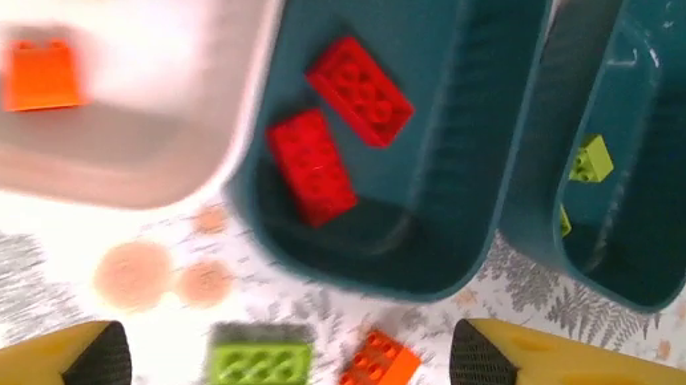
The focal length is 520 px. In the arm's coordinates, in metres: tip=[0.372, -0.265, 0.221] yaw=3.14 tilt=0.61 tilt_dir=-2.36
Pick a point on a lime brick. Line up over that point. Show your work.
Lime brick: pixel (259, 364)
Going straight down, the gripper lands at: (140, 229)
Error right in the image ≈ 0.076 m
Error up in the image ≈ -0.095 m
Image right, in the arm's axes = (cos(yaw), sin(yaw)) = (cos(3.14), sin(3.14)) = (-1.000, 0.002)
Image up, in the arm's axes = (-sin(yaw), cos(yaw)) = (-0.002, -1.000)
Move = error right × image right + error up × image up = 0.076 × (-1.000, 0.002) + (-0.095) × (-0.002, -1.000) = (-0.076, 0.095) m
New position = tip + move = (0.372, -0.265) + (-0.076, 0.095) = (0.296, -0.170) m
Length of the move = √((-0.076)² + 0.095²) = 0.122 m
Lined up before the move (within 0.02 m)? 0.122 ≥ 0.02, so no
